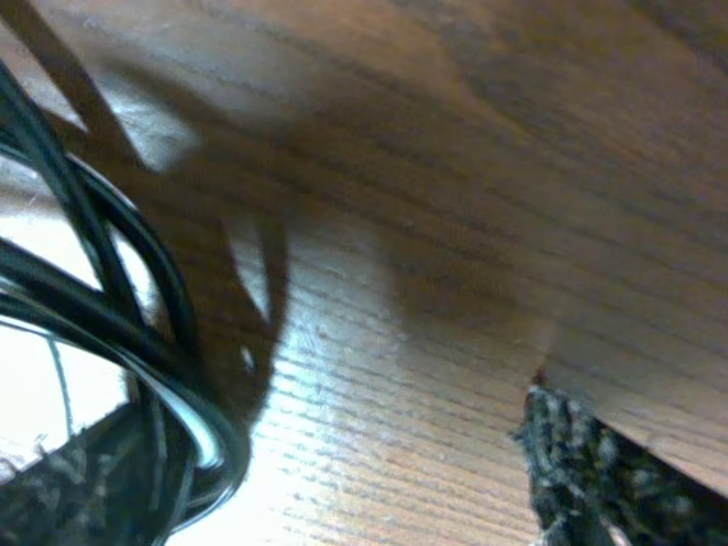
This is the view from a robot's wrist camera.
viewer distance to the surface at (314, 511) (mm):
107
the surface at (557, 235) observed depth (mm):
84
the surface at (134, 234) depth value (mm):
77
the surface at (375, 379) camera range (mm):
93
